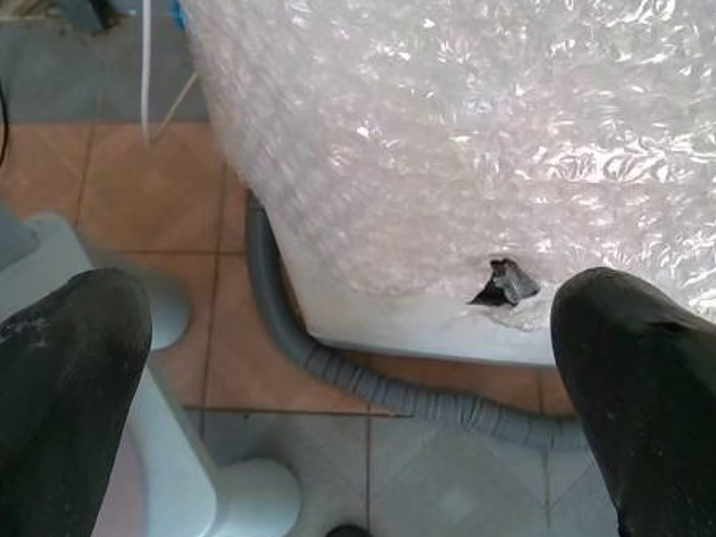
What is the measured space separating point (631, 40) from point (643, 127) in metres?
0.02

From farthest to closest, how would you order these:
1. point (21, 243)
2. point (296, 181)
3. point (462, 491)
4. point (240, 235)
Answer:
point (240, 235)
point (462, 491)
point (21, 243)
point (296, 181)

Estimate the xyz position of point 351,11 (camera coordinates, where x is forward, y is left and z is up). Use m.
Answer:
(0.145, 0.002, 0.058)

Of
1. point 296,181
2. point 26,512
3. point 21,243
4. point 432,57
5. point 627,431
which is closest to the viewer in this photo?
point 26,512

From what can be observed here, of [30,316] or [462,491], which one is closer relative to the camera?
[30,316]

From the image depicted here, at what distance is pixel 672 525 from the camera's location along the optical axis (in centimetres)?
7.3

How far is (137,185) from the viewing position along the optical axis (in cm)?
82.4

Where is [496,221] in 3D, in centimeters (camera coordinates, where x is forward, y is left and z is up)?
(18.6, -3.9, 1.3)

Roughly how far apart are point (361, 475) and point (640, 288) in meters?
0.65

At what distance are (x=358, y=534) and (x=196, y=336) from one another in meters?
0.29

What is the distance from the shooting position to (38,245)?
0.48 metres

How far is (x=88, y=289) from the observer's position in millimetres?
85

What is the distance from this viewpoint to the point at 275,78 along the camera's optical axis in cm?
16.9

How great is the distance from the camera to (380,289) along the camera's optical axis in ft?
0.77

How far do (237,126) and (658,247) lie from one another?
129 millimetres

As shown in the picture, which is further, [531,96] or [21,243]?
[21,243]

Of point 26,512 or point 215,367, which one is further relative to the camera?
point 215,367

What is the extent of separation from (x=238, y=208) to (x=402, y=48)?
0.68 m

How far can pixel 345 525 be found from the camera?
691 millimetres

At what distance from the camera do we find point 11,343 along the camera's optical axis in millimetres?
69

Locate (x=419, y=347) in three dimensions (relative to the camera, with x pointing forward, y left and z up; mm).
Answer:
(633, -59, -76)

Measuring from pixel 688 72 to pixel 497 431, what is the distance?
599 millimetres

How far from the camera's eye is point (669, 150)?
0.503 feet
